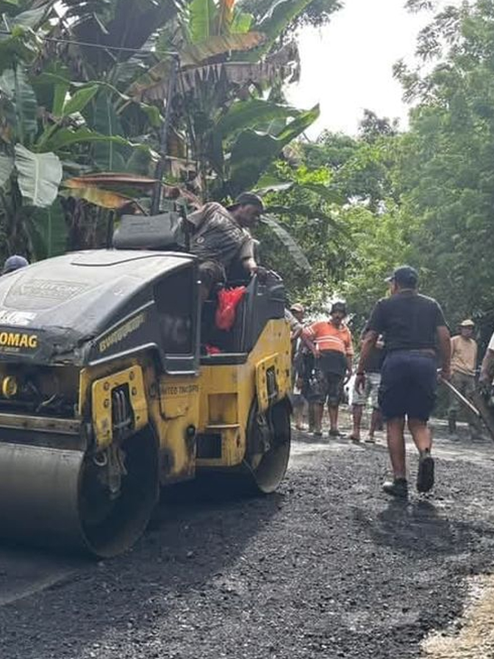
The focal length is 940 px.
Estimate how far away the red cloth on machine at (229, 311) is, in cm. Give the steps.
Edge pixels: (235, 286), (219, 330)
Real span ≈ 29.7 cm
Span in the image = √((235 - 219)² + (330 - 286)²) = 47 px
Distance = focal length · real span / span in the image = 940 · 29.7 / 47 = 594.0 cm
